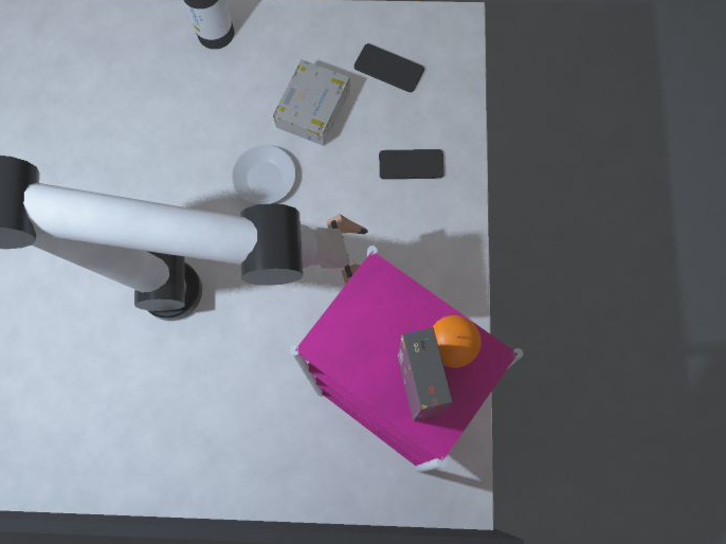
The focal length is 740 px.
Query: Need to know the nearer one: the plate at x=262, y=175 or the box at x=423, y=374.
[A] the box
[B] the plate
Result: [A] the box
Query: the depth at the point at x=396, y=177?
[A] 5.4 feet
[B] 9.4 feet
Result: [A] 5.4 feet
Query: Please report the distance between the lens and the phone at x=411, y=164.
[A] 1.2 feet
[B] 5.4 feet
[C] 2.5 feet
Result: [B] 5.4 feet
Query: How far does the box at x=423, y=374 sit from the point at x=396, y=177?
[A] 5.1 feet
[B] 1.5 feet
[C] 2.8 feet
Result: [C] 2.8 feet
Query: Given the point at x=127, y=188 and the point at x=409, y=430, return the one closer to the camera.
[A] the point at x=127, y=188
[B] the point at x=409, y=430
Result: [B] the point at x=409, y=430
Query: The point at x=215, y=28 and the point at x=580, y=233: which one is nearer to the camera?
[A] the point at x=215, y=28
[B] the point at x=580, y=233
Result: [A] the point at x=215, y=28
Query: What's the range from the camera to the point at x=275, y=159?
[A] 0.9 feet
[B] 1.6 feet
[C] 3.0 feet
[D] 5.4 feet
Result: [D] 5.4 feet
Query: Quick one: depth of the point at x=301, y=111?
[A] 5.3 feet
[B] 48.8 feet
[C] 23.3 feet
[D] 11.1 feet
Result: [A] 5.3 feet
